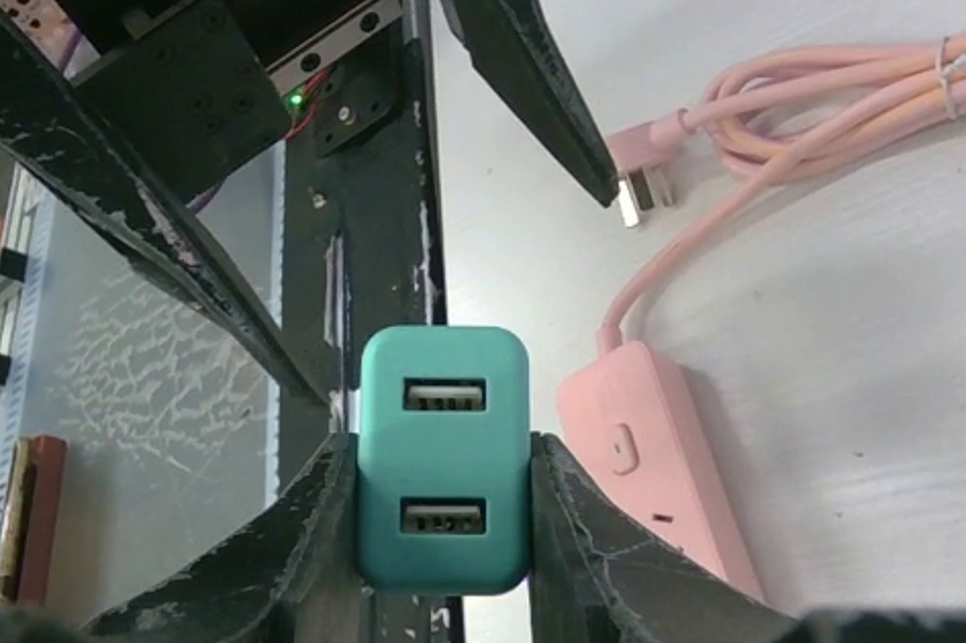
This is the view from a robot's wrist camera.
<question>Tell me if the teal plug located at (x=444, y=397) is wider than 4.6 centimeters.
Options: Yes | No</question>
<answer>No</answer>
<question>Along its longest axis, how long is the teal plug located at (x=444, y=397)?
Options: 11.8 centimeters | 8.1 centimeters | 3.8 centimeters | 5.6 centimeters</question>
<answer>3.8 centimeters</answer>
<question>distance from the pink power strip located at (x=623, y=403) to the teal plug located at (x=444, y=397)?
Options: 37.5 centimeters | 19.7 centimeters</question>
<answer>19.7 centimeters</answer>
<question>For this image, determine the depth of the pink power strip located at (x=623, y=403).
Options: 8.7 centimeters | 31.8 centimeters | 16.6 centimeters</question>
<answer>31.8 centimeters</answer>
